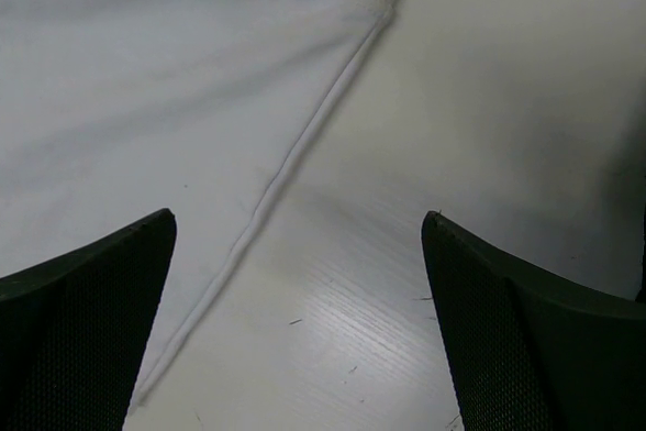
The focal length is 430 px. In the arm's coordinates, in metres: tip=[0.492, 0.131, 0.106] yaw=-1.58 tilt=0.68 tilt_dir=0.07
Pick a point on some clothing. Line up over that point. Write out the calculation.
Clothing: at (118, 68)
Going straight down, the gripper lands at: (315, 169)
Offset right in the image ≈ -0.106 m
Offset up in the image ≈ 0.054 m
Image right, in the arm's axes = (cos(yaw), sin(yaw)) = (cos(-1.58), sin(-1.58)) = (-0.009, -1.000)
Image up, in the arm's axes = (-sin(yaw), cos(yaw)) = (1.000, -0.009)
Move = offset right * image right + offset up * image up = -0.106 * (-0.009, -1.000) + 0.054 * (1.000, -0.009) = (0.055, 0.106) m
Goal = tip + move = (0.492, 0.131) + (0.055, 0.106) = (0.547, 0.237) m
Distance to move = sqrt(0.055^2 + 0.106^2) = 0.119 m
Lined up before moving (within 0.02 m)? 0.119 >= 0.02, so no
